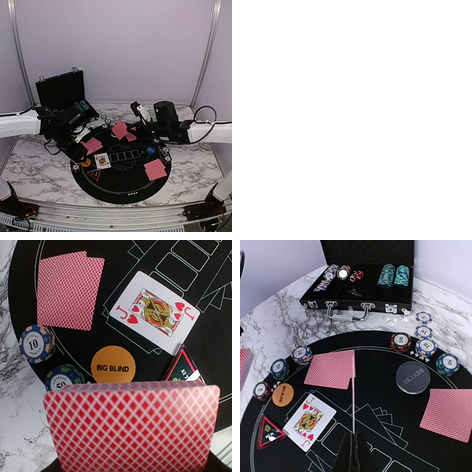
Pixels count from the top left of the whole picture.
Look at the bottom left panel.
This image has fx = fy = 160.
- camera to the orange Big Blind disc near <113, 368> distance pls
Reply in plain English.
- Relative to the camera, the orange Big Blind disc near <113, 368> sits at a depth of 7.0 in.
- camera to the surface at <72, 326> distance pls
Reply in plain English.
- Relative to the camera, the surface at <72, 326> sits at a depth of 7.0 in.
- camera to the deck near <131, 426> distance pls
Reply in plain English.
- Relative to the camera, the deck near <131, 426> sits at a depth of 2.0 in.
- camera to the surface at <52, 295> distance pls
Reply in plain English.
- Relative to the camera, the surface at <52, 295> sits at a depth of 7.0 in.
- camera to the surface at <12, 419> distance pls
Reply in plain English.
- Relative to the camera, the surface at <12, 419> sits at a depth of 7.8 in.
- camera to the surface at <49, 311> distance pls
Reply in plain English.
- Relative to the camera, the surface at <49, 311> sits at a depth of 7.0 in.
